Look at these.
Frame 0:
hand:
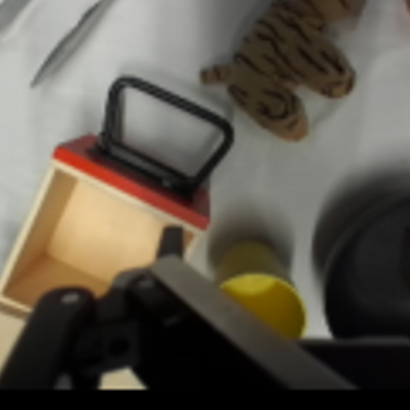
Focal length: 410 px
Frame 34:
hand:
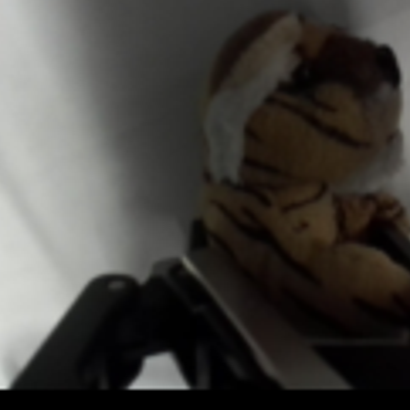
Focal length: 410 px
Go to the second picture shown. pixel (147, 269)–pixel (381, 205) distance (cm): 10
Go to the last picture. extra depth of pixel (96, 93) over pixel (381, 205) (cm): 3
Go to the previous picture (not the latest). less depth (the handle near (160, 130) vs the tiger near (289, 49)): tiger
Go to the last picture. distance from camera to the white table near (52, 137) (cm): 16
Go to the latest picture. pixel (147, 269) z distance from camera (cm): 18
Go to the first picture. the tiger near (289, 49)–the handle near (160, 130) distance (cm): 13
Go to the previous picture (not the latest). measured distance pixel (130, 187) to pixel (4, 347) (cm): 16
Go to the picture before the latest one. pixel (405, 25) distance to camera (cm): 32
